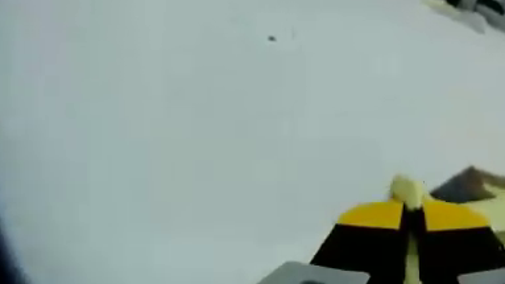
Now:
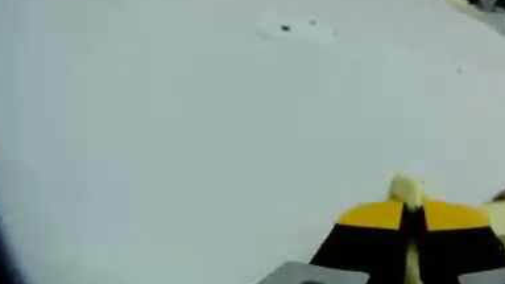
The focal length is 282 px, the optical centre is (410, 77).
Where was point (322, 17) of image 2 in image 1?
[308, 27]
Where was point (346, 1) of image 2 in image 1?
[329, 10]
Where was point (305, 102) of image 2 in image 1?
[297, 101]
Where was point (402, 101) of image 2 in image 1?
[381, 97]
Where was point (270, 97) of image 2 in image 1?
[268, 98]
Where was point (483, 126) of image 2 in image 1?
[456, 117]
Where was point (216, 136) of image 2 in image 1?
[227, 132]
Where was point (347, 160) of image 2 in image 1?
[334, 147]
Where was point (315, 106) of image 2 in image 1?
[306, 104]
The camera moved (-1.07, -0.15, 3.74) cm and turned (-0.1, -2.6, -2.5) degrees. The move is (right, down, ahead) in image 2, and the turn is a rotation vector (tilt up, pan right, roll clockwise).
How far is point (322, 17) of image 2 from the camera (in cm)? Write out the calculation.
Match in image 1: (308, 27)
Lens distortion: too large to triangulate
Depth ≈ 31.7 cm
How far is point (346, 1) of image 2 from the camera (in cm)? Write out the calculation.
Match in image 1: (329, 10)
Lens distortion: small
Corrected for the turn = (329, 10) rotated by (0.1, 2.6, 2.5) degrees = (346, 7)
Shift in y = 7 - 1 = 6 px, too small to triangulate
Depth ≈ 40.2 cm
